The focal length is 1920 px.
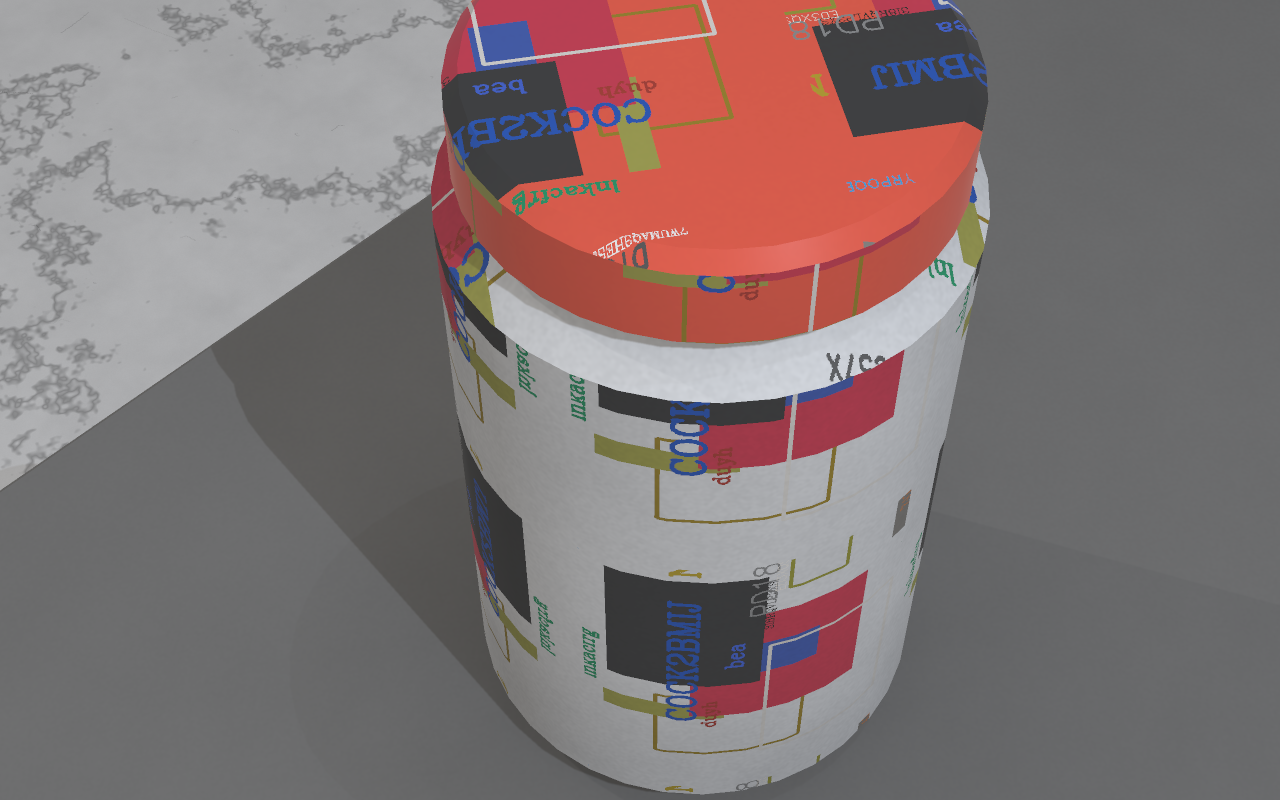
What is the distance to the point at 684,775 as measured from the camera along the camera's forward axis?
0.932ft

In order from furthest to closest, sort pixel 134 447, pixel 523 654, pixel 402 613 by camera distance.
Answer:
pixel 134 447
pixel 402 613
pixel 523 654

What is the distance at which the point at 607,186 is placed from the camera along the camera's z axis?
206mm

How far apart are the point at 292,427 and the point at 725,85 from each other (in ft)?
0.483

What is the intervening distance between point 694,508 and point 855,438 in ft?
0.069

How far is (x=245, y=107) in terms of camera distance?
1525 millimetres

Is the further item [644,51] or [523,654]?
[523,654]

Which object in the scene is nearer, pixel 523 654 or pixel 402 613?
pixel 523 654

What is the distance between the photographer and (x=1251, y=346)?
0.350 m

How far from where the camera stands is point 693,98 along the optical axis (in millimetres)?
215

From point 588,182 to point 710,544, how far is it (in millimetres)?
52

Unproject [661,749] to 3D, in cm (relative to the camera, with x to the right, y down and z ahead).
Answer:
(0.3, 5.1, 27.8)

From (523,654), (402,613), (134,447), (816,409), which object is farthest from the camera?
(134,447)

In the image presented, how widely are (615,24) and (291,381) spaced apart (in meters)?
0.142

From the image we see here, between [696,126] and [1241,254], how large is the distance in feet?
0.610

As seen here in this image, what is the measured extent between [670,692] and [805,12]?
9.6cm

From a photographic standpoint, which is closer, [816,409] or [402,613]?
[816,409]

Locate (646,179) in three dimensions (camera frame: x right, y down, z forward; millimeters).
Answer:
(1, -24, 207)

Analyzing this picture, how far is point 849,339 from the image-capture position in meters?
0.215

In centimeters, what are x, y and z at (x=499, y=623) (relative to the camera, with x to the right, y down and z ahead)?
(-2.1, 3.3, 28.2)

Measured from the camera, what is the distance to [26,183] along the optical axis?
147.4 cm

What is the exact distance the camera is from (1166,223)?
1.210 ft

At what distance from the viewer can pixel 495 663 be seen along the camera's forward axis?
29.9cm
